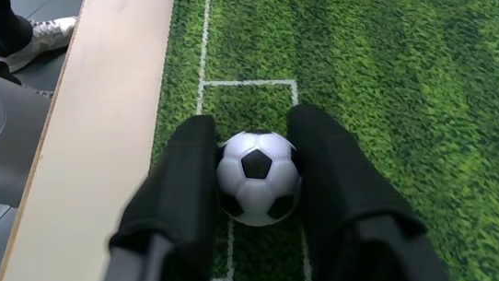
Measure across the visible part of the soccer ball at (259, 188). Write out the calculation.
Actual size: about 2.1 cm
Edges: (259, 131), (259, 226)
Size in the image = 226 - 131 = 95 px
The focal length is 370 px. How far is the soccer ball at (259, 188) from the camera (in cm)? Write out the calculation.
Depth = focal length * actual size / size in the image = 370 * 2.1 / 95 = 8.2 cm
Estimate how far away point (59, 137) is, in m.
0.112
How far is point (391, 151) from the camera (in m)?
0.102
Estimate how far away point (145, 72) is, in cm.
12.1
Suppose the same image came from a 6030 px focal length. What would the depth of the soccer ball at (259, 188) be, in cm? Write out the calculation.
Depth = focal length * actual size / size in the image = 6030 * 2.1 / 95 = 133.3 cm
